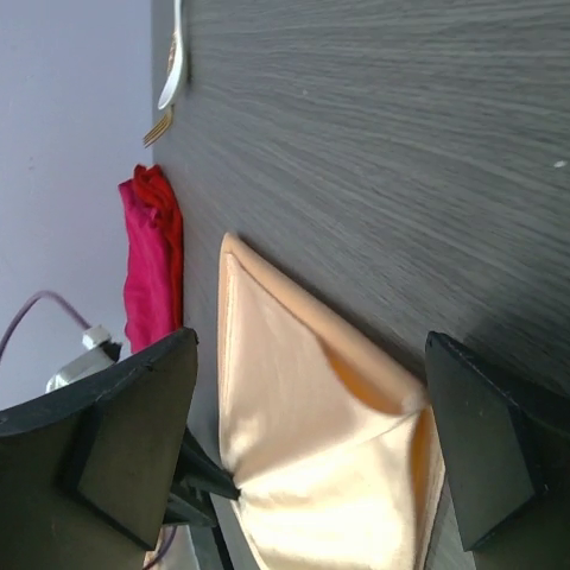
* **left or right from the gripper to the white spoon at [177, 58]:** left
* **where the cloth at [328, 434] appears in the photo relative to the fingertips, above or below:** below
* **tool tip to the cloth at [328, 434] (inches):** 4.1
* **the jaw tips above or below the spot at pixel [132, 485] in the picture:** above
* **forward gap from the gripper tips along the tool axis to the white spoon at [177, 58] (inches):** 14.6
